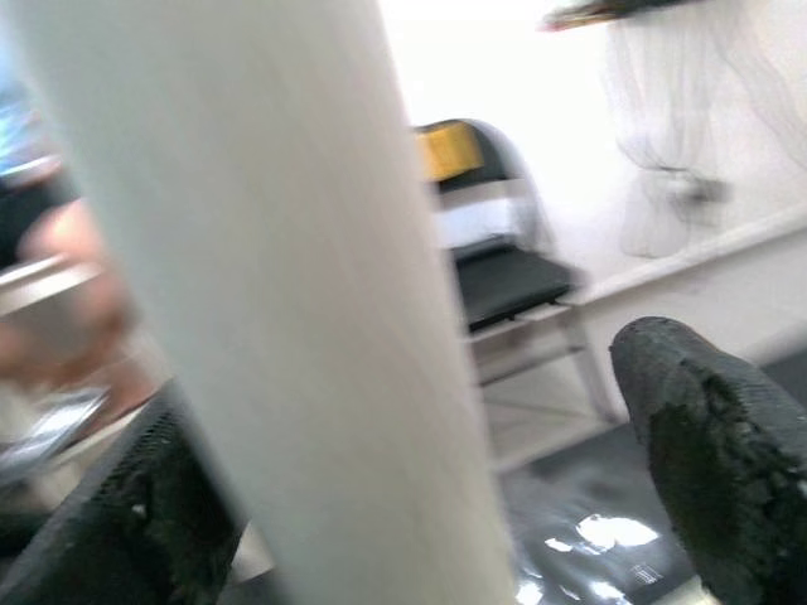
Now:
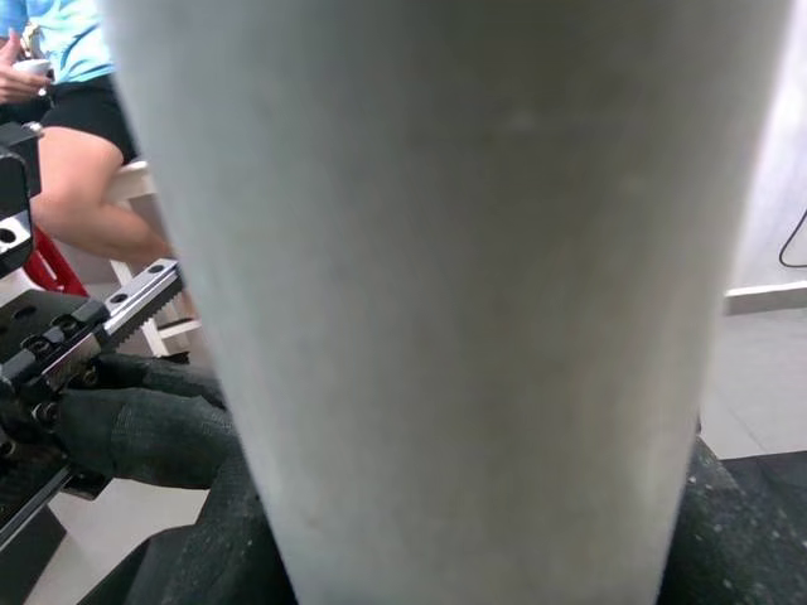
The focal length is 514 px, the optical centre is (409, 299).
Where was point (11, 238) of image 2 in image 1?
out of view
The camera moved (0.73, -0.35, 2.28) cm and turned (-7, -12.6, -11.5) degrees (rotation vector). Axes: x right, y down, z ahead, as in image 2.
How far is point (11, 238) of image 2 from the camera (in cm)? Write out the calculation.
Match in image 1: out of view, so can't triangulate
Depth by eye ≈ 15.2 cm
